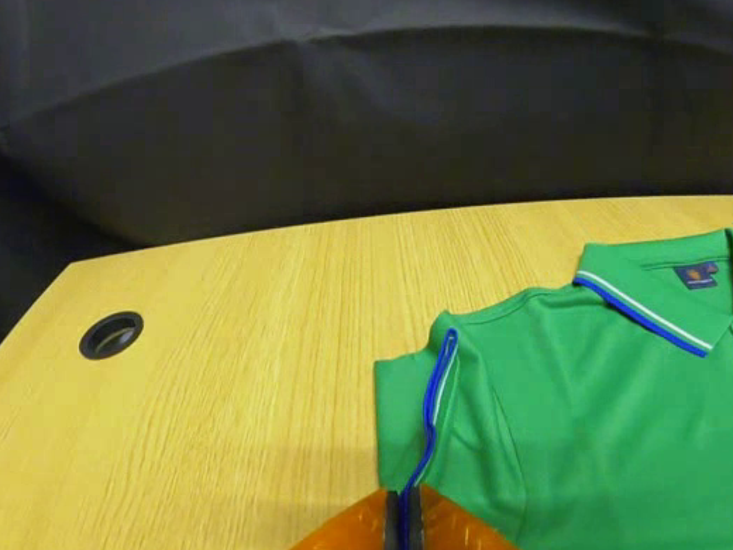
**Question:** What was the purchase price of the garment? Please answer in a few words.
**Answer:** Cannot be determined from the photo.

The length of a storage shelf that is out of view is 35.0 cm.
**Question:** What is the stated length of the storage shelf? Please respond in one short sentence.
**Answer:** The stated length of the storage shelf is 35.0 cm.

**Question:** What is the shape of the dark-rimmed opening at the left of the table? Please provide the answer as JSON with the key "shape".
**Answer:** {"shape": "round"}

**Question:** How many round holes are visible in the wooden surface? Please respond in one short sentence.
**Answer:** There is one round hole visible in the wooden surface.

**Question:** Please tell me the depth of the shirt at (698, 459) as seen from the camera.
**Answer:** 13.4 centimetres, roughly.

